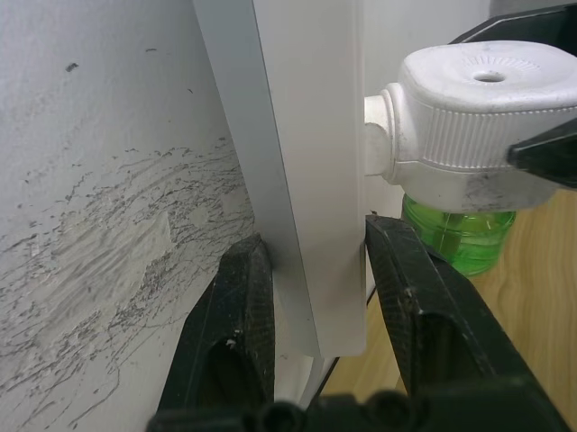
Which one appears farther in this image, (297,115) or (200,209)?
(200,209)

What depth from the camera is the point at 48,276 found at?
93 millimetres

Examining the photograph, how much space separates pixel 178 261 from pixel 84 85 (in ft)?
0.22

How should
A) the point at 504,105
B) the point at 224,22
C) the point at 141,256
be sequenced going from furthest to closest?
1. the point at 141,256
2. the point at 504,105
3. the point at 224,22

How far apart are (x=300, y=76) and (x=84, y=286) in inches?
3.35

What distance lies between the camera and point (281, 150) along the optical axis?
0.08 metres

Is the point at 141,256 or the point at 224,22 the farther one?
the point at 141,256

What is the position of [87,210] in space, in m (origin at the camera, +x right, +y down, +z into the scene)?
(-0.056, -0.002, 0.097)

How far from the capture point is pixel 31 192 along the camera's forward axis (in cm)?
8.4

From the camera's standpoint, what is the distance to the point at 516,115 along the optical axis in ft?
0.28

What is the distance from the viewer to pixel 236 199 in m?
0.15

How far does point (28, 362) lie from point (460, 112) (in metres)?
0.13

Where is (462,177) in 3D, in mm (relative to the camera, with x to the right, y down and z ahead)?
(47, -10, 96)

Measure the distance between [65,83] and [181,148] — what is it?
0.127 ft

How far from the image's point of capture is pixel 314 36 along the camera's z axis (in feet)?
0.21

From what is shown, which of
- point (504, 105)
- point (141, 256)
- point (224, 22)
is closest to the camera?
point (224, 22)

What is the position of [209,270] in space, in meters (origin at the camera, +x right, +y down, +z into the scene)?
(-0.033, 0.022, 0.145)

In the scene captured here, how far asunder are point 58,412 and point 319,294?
8.7cm

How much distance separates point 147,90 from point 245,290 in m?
0.07

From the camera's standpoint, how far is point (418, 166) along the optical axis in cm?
9.9

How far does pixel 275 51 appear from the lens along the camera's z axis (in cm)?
6.7

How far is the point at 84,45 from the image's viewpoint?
0.08 metres

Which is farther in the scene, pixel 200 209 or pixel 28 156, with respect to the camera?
pixel 200 209
